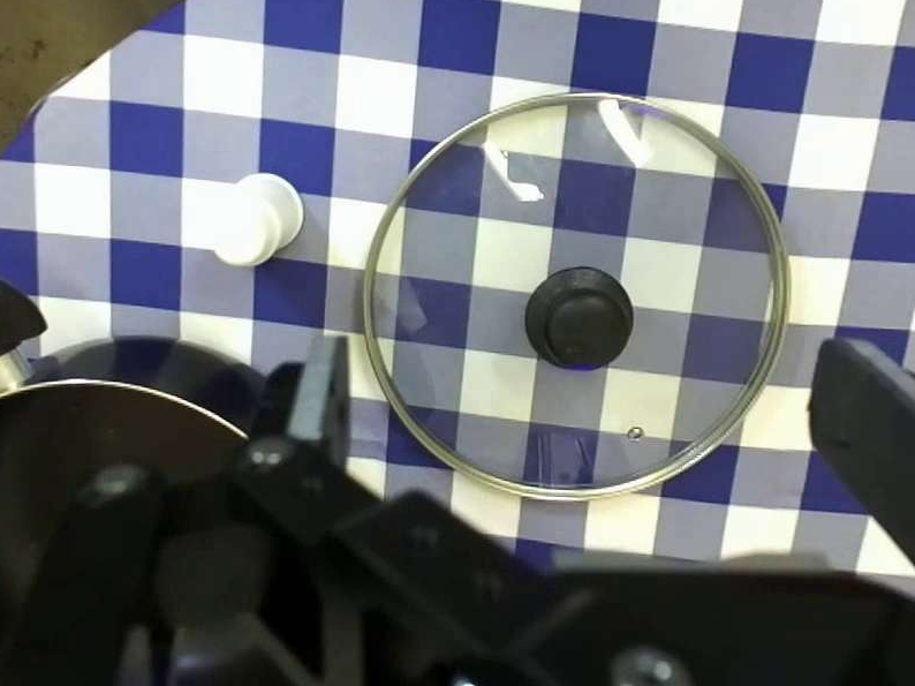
Is the round knob at (579, 309) under 10 centimeters across? (Y/N)
Answer: Y
which direction does the black pot at (137, 424) need to be dragged to reach the round knob at (579, 309), right or left?
Answer: right
For reaching the black pot at (137, 424), does the round knob at (579, 309) go up or down in the picture?
Answer: down
